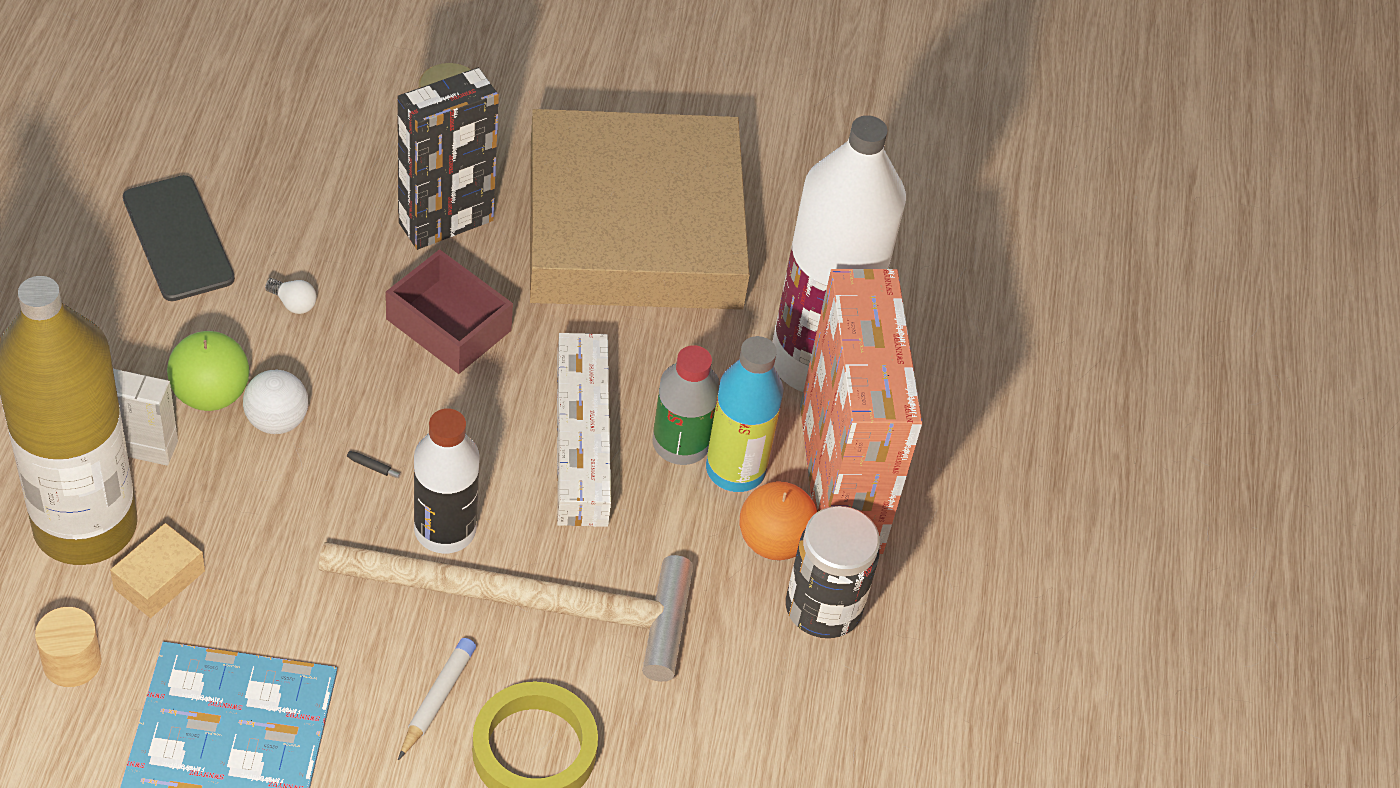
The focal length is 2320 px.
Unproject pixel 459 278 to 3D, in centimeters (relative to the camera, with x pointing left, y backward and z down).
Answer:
(22.3, -215.1, -10.7)

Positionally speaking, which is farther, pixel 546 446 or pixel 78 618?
pixel 546 446

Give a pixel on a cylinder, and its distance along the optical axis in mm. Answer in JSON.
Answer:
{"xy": [68, 646], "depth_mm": 1858}

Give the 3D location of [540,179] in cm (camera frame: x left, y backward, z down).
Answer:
(15.1, -220.1, -20.3)

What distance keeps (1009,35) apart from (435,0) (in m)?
0.604

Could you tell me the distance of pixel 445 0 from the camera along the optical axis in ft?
7.893

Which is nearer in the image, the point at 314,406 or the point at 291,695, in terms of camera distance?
the point at 291,695

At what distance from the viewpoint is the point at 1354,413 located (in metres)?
2.196

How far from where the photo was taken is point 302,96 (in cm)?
230.5

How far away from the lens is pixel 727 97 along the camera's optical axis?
236.3 cm

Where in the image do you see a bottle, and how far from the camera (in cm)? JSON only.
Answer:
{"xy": [836, 236], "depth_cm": 197.1}

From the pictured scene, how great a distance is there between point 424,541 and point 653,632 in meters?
0.216

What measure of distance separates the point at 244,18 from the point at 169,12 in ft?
0.247

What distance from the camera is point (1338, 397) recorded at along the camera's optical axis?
220.6cm

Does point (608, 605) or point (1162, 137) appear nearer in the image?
point (608, 605)

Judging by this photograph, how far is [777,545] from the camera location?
6.532 feet

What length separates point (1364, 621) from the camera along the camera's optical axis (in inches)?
80.92

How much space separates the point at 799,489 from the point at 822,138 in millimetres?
476

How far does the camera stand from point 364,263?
7.171ft
